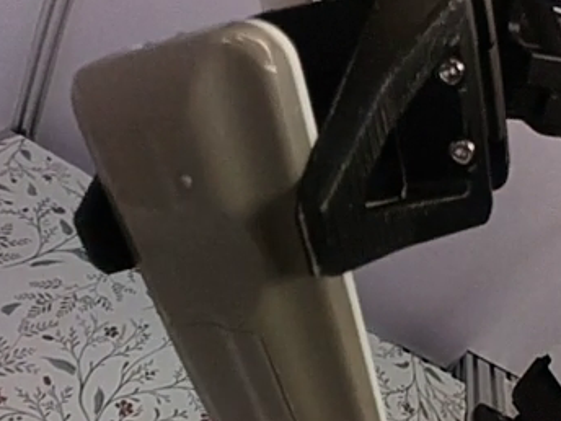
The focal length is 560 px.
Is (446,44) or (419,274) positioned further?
(419,274)

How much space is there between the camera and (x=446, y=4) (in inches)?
4.76

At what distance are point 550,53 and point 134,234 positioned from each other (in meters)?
0.20

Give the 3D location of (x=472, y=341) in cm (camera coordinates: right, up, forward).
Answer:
(26.6, -18.2, 72.8)

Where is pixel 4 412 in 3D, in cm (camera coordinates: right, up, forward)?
(-21.4, -14.8, 37.1)

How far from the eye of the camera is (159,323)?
1.757ft

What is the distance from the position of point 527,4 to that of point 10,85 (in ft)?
2.37

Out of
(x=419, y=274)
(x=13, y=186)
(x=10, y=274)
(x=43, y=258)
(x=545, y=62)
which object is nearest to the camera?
(x=545, y=62)

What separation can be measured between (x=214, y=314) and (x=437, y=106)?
0.07 meters

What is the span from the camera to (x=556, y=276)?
66.4cm

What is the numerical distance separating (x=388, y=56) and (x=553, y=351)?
0.46 metres

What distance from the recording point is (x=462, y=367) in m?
0.71

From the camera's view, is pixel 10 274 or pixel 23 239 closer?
pixel 10 274

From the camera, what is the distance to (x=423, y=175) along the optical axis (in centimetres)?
14.2

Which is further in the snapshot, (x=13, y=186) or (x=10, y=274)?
(x=13, y=186)

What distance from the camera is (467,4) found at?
12.6cm

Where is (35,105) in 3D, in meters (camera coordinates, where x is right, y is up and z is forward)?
(-0.373, 0.163, 0.785)

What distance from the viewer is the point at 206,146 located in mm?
97

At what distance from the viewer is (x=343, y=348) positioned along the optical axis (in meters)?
0.11

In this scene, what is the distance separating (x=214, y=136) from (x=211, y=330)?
0.139ft

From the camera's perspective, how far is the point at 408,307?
0.72 meters

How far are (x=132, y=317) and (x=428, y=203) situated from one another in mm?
451

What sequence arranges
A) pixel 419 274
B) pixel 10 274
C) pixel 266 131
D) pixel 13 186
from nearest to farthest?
pixel 266 131
pixel 10 274
pixel 13 186
pixel 419 274
